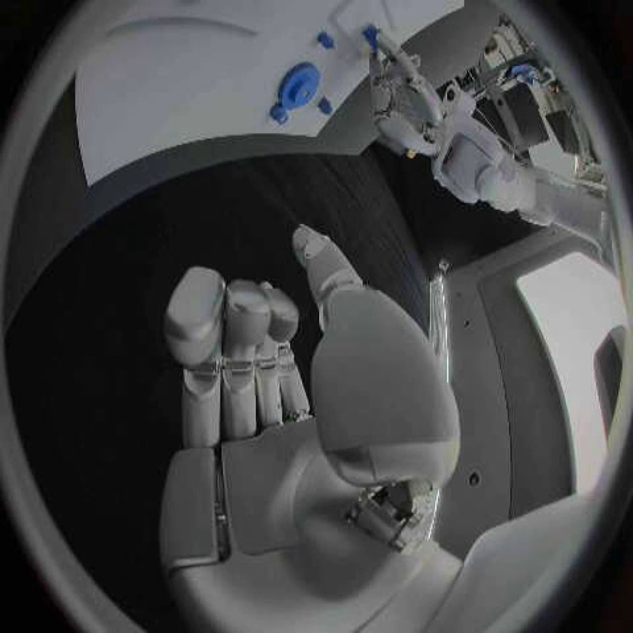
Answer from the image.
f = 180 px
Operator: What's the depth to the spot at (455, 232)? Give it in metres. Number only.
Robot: 2.080
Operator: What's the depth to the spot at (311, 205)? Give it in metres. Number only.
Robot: 0.966
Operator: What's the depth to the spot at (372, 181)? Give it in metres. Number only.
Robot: 1.706
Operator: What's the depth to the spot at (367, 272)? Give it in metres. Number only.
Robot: 1.216
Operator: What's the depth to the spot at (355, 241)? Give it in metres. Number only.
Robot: 1.187
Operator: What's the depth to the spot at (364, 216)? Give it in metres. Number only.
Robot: 1.375
